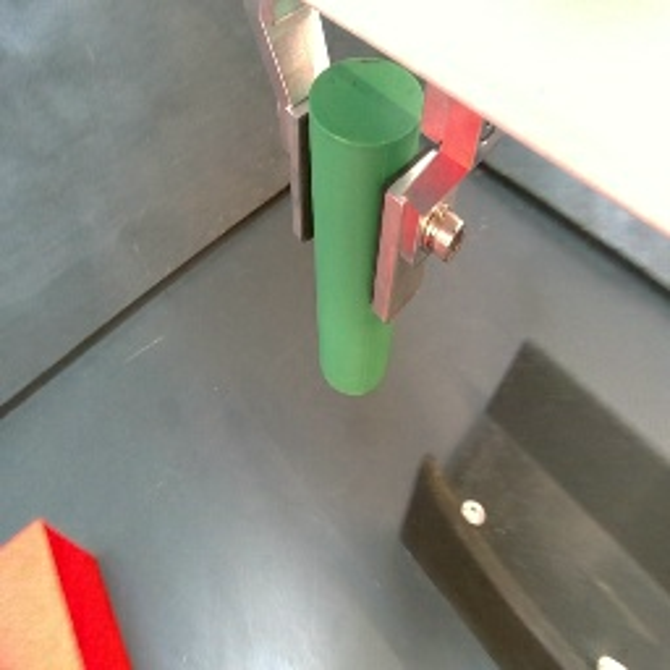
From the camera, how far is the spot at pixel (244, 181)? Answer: Around 32.4 centimetres.
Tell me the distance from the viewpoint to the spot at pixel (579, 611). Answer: Around 19.5 centimetres.
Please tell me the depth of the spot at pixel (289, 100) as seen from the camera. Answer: Around 13.0 centimetres.
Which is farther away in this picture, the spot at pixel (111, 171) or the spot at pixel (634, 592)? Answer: The spot at pixel (111, 171).
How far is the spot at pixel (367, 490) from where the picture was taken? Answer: Around 23.2 centimetres.
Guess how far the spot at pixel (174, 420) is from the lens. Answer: Around 25.6 centimetres.
